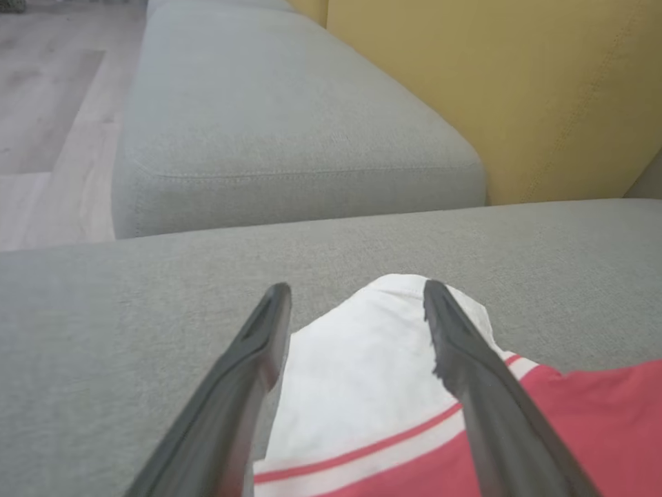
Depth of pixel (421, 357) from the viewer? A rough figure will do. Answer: 19 cm
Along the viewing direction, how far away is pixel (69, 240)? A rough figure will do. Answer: 75 cm
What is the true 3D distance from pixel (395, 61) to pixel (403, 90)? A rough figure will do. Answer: 20 cm
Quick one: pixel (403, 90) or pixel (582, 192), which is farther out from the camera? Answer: pixel (403, 90)
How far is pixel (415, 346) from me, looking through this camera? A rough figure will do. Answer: 19 cm
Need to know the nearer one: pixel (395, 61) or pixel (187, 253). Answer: pixel (187, 253)
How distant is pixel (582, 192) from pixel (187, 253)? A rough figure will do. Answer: 66 cm
